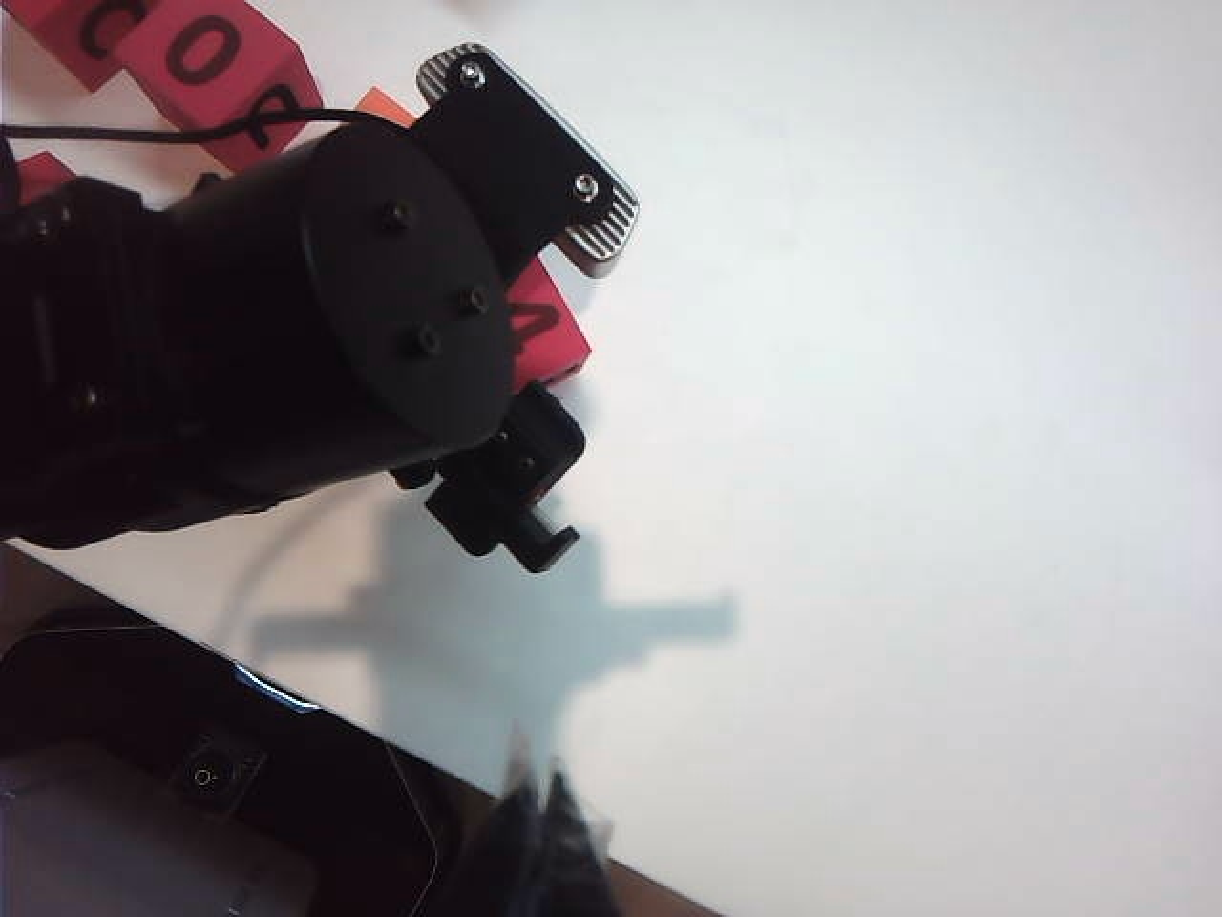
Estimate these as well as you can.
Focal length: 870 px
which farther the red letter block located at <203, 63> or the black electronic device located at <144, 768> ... black electronic device
